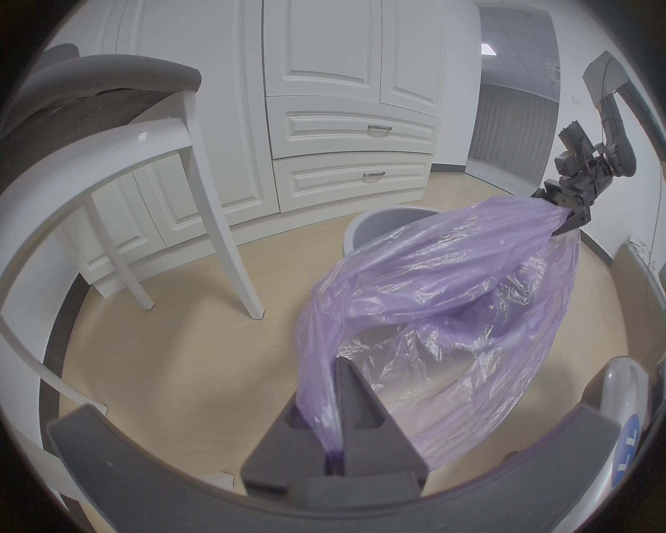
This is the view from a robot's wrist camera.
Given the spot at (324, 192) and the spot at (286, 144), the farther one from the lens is the spot at (324, 192).
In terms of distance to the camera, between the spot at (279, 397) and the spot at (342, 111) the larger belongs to the spot at (342, 111).
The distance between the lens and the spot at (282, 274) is 490 millimeters.
